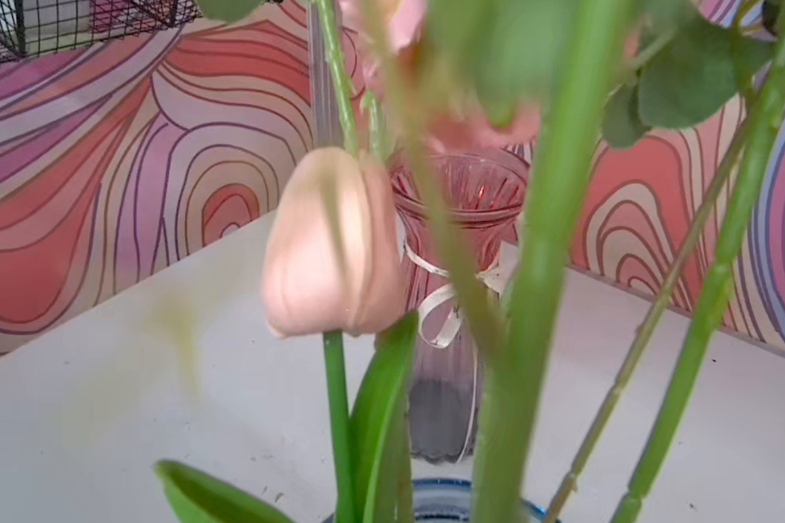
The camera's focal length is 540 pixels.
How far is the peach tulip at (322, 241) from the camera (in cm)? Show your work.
Physical size ≈ 3.0 cm
Edges: (268, 244), (396, 238)
Size in the image = √((396 − 268)² + (244 − 238)²) = 128 px
Depth = focal length × physical size / size in the image = 540 × 3.0 / 128 = 12.7 cm
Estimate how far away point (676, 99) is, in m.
0.144
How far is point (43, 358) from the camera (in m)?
0.506
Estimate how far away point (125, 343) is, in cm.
52.4
